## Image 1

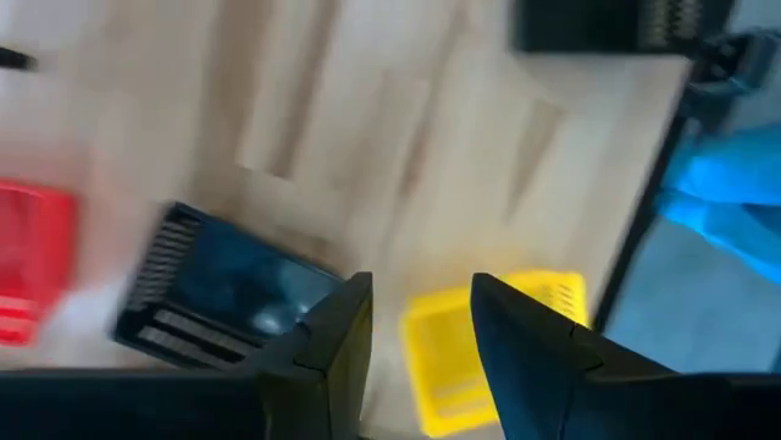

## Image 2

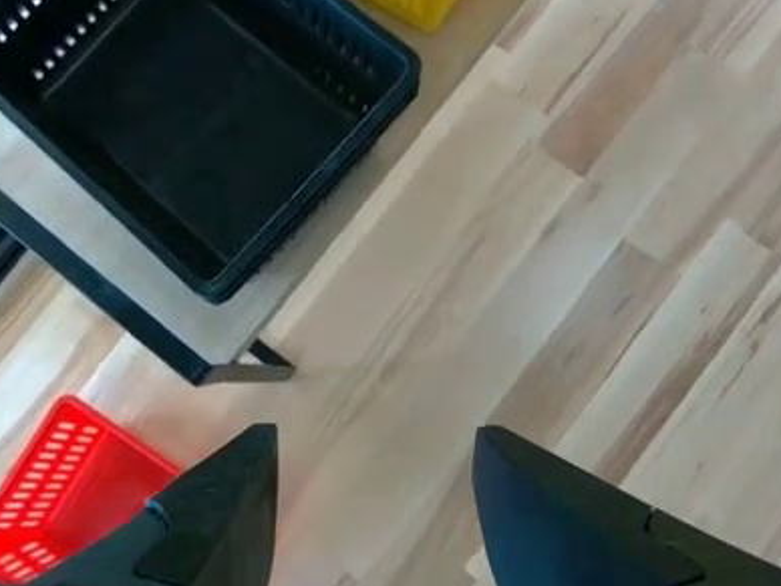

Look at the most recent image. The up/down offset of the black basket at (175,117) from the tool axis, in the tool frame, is 51mm up.
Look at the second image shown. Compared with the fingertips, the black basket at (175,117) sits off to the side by 77mm left.
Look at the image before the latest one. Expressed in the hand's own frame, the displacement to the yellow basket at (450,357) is 42mm right, 189mm down and 210mm forward.
